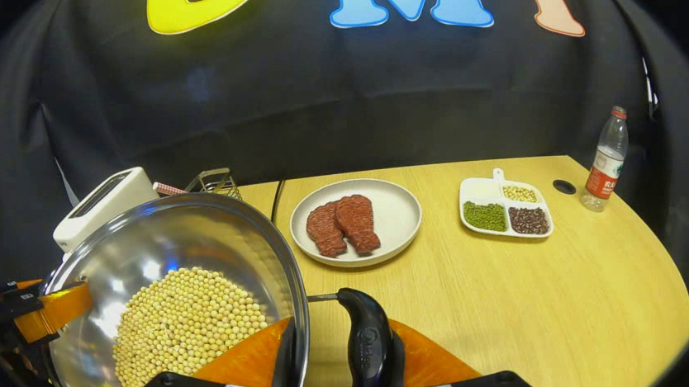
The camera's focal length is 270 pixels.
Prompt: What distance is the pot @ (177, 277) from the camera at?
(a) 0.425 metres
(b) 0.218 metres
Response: b

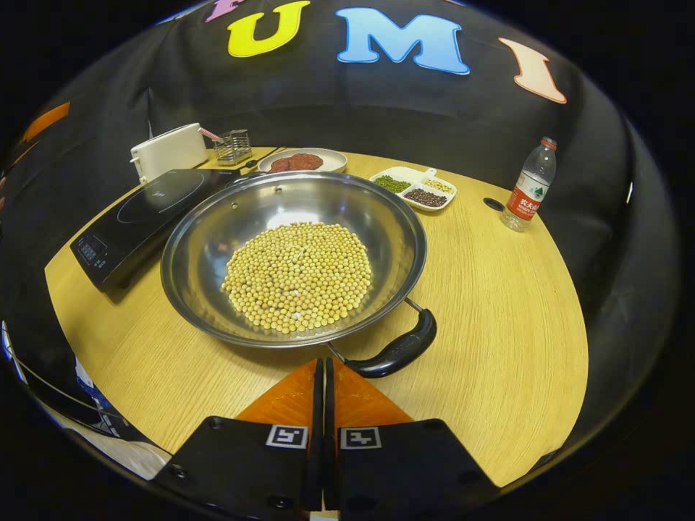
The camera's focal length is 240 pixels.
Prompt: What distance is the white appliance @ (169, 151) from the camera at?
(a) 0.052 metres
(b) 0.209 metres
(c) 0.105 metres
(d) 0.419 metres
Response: d

